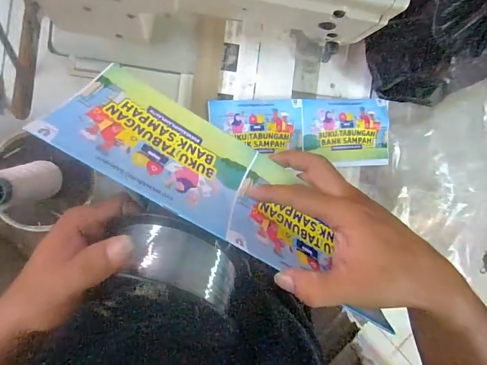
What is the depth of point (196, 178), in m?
0.27
